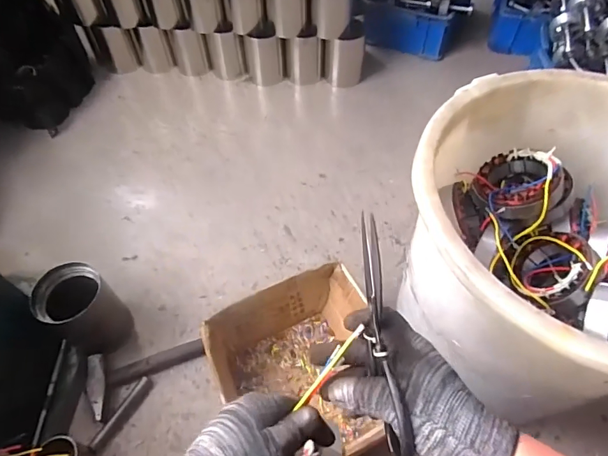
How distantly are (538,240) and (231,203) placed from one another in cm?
68.5

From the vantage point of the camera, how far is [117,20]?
126.0cm

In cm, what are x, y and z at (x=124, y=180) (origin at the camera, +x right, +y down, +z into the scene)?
(-46.7, -12.5, 112.3)

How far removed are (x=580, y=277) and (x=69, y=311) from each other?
0.810m

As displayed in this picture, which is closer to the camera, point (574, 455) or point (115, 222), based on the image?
point (574, 455)

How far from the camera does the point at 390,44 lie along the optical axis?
143.4 cm

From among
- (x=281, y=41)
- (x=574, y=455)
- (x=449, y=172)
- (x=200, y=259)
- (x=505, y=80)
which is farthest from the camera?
(x=281, y=41)

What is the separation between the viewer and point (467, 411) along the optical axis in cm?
32.4

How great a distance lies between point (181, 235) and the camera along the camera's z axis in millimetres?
1025

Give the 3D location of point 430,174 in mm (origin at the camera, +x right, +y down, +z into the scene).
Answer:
(145, -61, 497)

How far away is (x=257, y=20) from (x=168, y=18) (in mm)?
267

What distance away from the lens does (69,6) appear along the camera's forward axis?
4.102 feet

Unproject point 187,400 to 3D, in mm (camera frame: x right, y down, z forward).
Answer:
(-217, 321, 809)

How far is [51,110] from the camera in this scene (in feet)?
3.988

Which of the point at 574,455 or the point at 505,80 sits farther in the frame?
the point at 574,455

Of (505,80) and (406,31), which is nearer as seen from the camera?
(505,80)

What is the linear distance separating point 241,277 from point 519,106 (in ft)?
2.054

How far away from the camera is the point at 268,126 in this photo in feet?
4.448

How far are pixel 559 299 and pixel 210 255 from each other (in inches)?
27.13

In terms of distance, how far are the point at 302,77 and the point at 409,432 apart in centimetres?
121.2

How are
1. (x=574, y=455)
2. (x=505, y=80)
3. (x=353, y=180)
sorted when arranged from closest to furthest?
(x=505, y=80)
(x=574, y=455)
(x=353, y=180)

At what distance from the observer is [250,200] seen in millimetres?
1083

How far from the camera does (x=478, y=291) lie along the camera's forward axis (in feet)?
1.382
